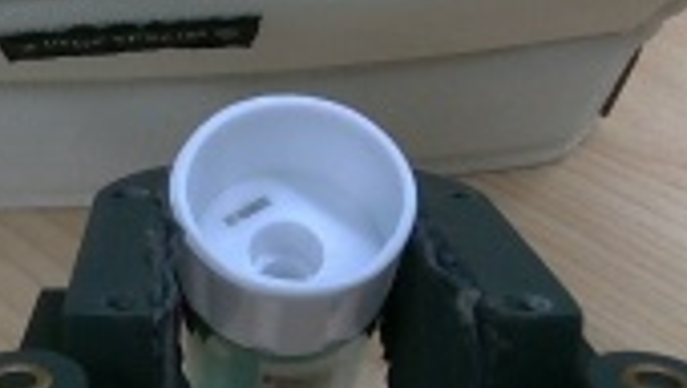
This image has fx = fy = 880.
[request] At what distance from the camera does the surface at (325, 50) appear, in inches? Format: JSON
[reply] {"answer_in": 5.9}
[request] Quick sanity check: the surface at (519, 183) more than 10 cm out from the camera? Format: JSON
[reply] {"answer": true}
